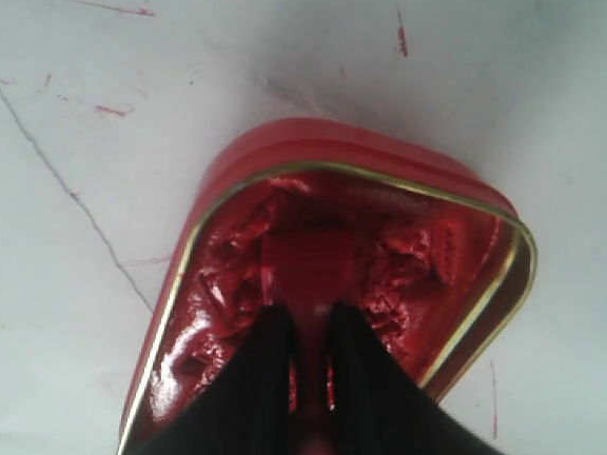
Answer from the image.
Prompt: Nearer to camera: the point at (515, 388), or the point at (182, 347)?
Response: the point at (182, 347)

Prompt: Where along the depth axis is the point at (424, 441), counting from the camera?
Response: 6.9 cm

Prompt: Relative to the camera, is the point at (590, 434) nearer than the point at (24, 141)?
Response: nope

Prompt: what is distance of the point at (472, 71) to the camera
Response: 14.8 cm

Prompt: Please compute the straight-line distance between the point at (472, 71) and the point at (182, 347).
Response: 11.2 cm

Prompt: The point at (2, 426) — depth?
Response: 19.0 cm

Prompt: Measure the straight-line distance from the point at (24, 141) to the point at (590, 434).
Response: 23.1 cm

